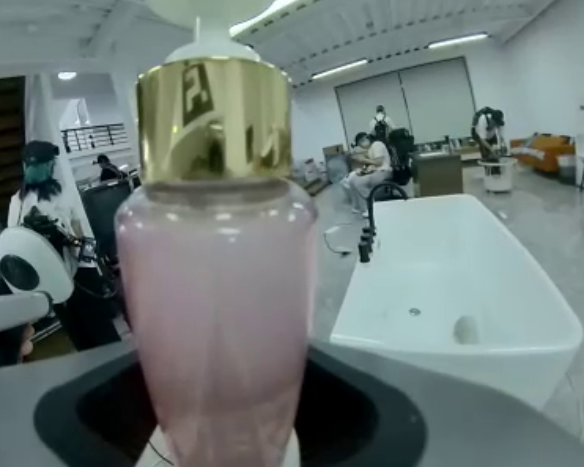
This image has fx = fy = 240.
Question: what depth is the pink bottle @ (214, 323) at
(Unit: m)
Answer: about 0.06 m

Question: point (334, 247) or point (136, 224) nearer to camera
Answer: point (136, 224)

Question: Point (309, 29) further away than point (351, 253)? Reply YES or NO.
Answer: YES

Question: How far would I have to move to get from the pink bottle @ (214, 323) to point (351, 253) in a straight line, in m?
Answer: about 2.46 m

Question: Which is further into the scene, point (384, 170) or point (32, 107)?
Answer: point (384, 170)

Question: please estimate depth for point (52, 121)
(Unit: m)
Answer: about 1.39 m

